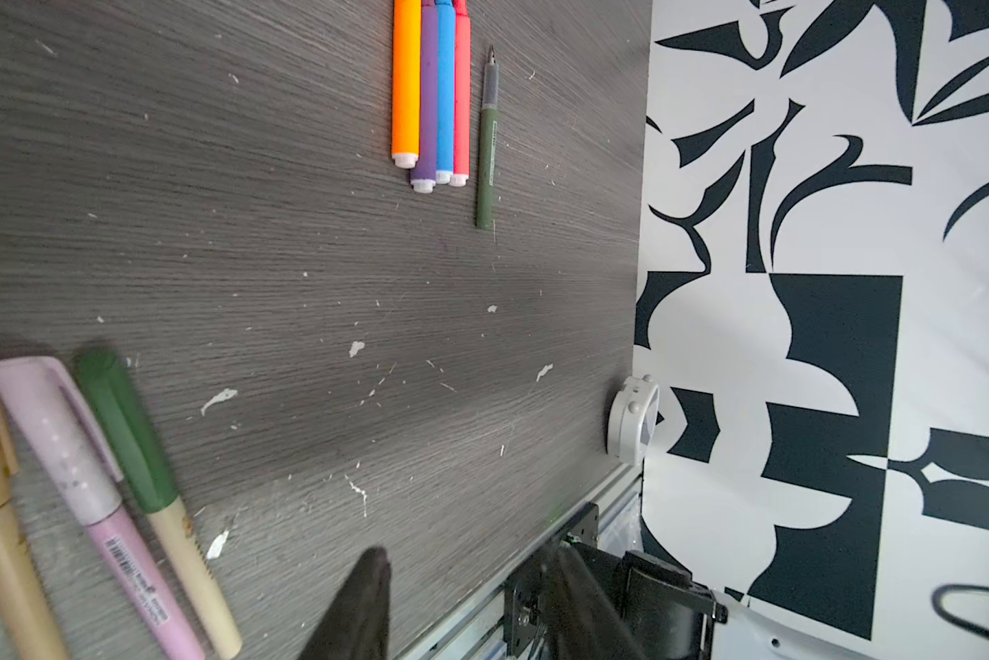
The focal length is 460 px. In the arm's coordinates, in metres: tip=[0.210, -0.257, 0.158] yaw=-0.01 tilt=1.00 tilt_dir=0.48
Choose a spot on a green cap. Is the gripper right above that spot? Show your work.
Green cap: pixel (106, 387)
Where the gripper would land: (164, 443)
Error right in the picture ≈ -0.019 m
Error up in the picture ≈ 0.025 m
Picture right, in the arm's axes = (cos(yaw), sin(yaw)) = (cos(-0.01), sin(-0.01)) = (1.000, -0.010)
Picture up, in the arm's axes = (-sin(yaw), cos(yaw)) = (0.010, 1.000)
Move = error right × picture right + error up × picture up = -0.019 × (1.000, -0.010) + 0.025 × (0.010, 1.000) = (-0.019, 0.025) m
Goal = tip + move = (0.210, -0.257) + (-0.019, 0.025) = (0.191, -0.232) m
Distance to move = √((-0.019)² + 0.025²) = 0.031 m
Lined up (within 0.02 m)? 0.031 ≥ 0.02, so no
